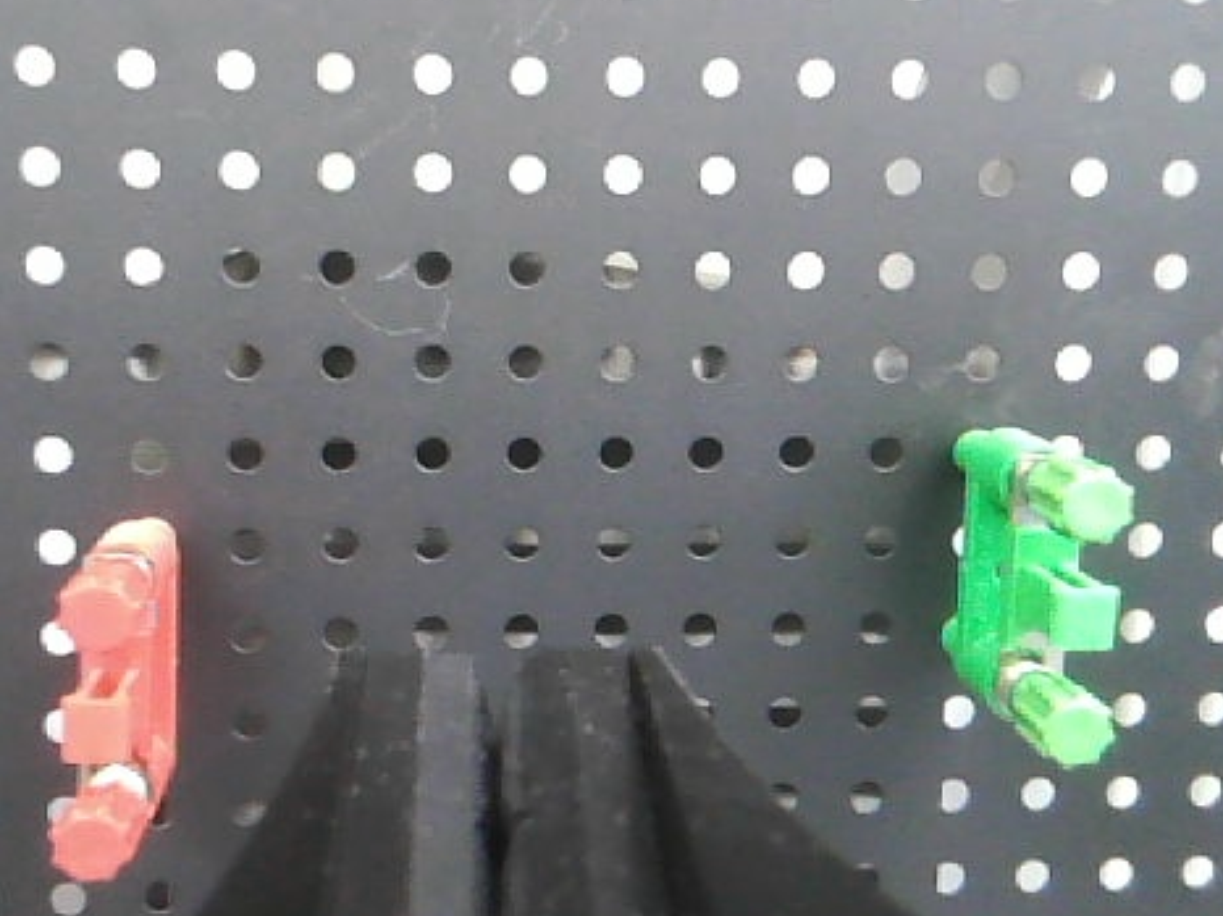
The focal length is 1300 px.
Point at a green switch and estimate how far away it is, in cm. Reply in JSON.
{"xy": [1035, 505], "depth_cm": 20.3}
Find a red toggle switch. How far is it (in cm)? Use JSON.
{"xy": [119, 604], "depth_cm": 19.1}
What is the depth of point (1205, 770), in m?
0.24
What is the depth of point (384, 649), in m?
0.23
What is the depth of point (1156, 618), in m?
0.23
